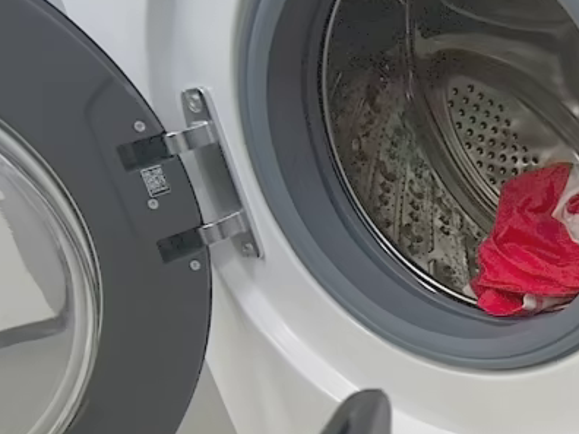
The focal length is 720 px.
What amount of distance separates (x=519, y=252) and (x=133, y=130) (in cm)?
28.0

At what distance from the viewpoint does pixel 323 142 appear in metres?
0.593

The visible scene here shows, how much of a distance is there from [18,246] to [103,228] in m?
0.051

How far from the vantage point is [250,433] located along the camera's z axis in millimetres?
699

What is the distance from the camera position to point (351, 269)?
22.19 inches

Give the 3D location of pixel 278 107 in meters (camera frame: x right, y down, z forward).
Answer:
(-0.006, -0.076, 0.543)

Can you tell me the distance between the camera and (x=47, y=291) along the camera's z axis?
0.527 m

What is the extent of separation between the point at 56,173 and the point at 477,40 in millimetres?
419

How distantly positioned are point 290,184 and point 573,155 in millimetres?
305

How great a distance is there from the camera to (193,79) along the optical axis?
0.572 meters

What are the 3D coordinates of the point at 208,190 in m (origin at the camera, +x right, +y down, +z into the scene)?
(-0.057, -0.018, 0.581)

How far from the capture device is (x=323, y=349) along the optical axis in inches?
23.52

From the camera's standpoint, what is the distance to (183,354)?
0.577m

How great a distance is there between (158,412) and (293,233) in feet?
0.545

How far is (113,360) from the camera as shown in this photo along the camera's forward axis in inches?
21.64

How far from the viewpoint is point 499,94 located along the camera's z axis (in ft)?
2.437

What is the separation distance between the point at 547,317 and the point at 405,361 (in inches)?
4.69

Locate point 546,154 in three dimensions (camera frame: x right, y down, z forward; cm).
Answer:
(25.9, -6.8, 72.0)
